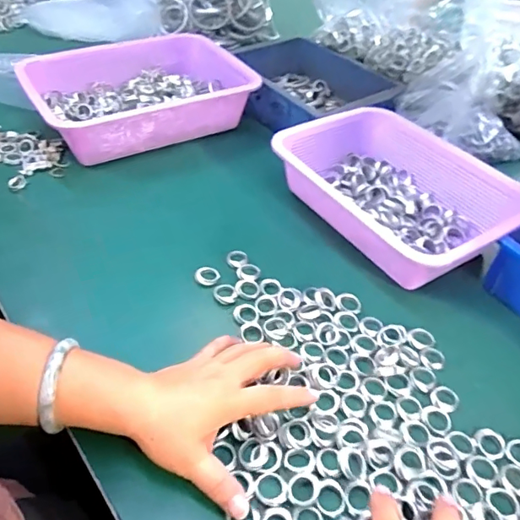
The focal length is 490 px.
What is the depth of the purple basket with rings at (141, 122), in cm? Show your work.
Opposite edges: (40, 116), (258, 74)
Physical span ≈ 33.0 cm
Apparent span = √((258 - 40)² + (116 - 74)²) = 222 px
Depth = focal length × physical span / apparent span = 490 × 33.0 / 222 = 72.8 cm
